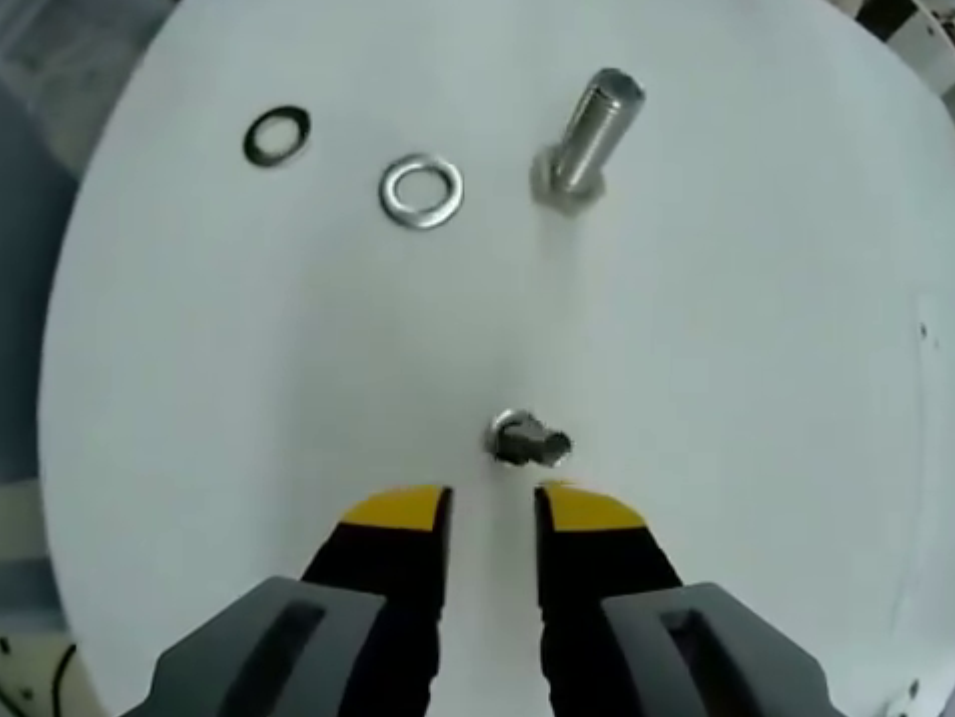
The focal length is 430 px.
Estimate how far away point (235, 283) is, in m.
0.153
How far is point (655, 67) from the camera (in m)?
0.209
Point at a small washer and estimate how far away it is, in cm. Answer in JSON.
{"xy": [293, 113], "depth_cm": 17.5}
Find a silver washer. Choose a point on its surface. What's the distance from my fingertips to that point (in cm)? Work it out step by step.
Where the fingertips would meet: at (490, 496), depth ≈ 12.5 cm
Silver washer: at (405, 213), depth ≈ 16.6 cm
Forward = object depth - fingertip depth = 16.6 - 12.5 = 4.1 cm
Right of the fingertips ≈ -3.3 cm
Down from the fingertips ≈ -9.7 cm
Total distance = √(forward² + right² + down²) = √(4.1² + (-3.3)² + (-9.7)²) = 11.0 cm
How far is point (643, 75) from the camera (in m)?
0.205
